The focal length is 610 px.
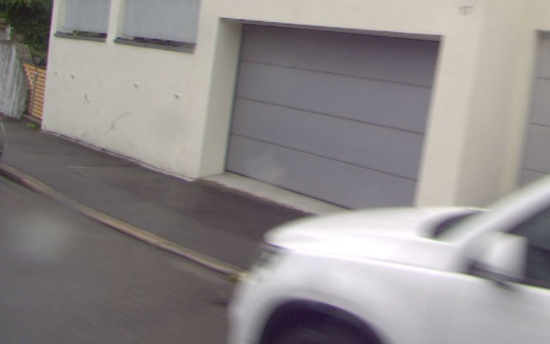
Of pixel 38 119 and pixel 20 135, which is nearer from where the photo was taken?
pixel 20 135

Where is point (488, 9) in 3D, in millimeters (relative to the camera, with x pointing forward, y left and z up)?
(6165, -2251, 1655)

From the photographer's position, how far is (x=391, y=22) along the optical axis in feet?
23.2

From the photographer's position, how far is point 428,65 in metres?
7.21

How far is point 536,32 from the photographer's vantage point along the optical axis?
6.89m

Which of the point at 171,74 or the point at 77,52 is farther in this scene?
the point at 77,52

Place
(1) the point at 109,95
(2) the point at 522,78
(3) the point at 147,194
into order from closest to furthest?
1. (2) the point at 522,78
2. (3) the point at 147,194
3. (1) the point at 109,95

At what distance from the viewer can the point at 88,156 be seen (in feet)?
37.0

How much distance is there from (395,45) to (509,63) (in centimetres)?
148

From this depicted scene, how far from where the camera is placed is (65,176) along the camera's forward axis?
30.6ft

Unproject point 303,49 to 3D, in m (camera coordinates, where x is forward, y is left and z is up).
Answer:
(8.77, -0.40, 1.68)

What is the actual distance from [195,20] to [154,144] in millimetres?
2093

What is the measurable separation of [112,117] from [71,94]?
191cm

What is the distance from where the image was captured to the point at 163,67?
10.6 meters

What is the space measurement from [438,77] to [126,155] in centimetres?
647

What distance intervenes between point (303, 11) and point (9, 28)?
17.2m

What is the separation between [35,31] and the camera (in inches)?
749

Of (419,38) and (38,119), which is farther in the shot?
(38,119)

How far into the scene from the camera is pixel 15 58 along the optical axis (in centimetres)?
1727

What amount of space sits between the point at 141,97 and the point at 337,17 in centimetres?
455

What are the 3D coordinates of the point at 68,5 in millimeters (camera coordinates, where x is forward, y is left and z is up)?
(13984, 4262, 3410)

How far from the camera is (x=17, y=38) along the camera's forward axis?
741 inches

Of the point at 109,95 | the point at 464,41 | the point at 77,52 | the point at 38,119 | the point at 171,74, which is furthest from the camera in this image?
the point at 38,119
